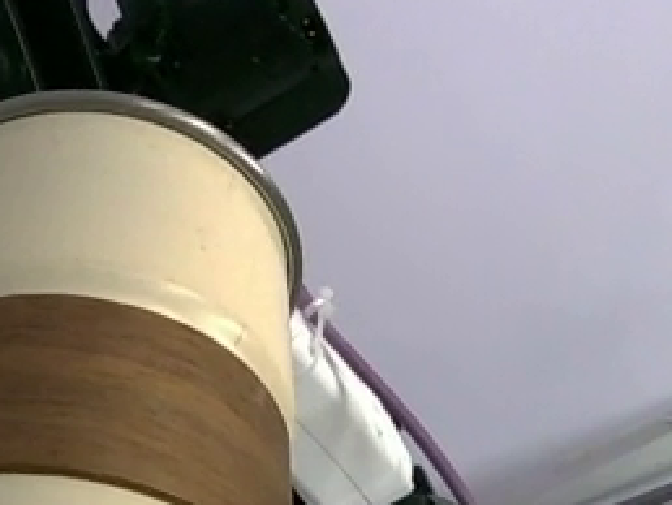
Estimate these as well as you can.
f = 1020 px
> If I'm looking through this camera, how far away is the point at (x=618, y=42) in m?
The depth is 0.867 m.
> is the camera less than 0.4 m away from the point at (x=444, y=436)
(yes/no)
No.
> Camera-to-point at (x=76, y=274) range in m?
Looks like 0.134 m.
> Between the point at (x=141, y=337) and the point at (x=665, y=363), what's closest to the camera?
The point at (x=141, y=337), I think.
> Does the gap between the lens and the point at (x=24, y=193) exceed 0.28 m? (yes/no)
No.
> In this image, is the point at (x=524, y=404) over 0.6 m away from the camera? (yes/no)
Yes.
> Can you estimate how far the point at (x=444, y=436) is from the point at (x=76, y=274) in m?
Straight line: 0.799 m.
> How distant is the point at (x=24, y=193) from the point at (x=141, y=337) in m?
About 0.033 m.
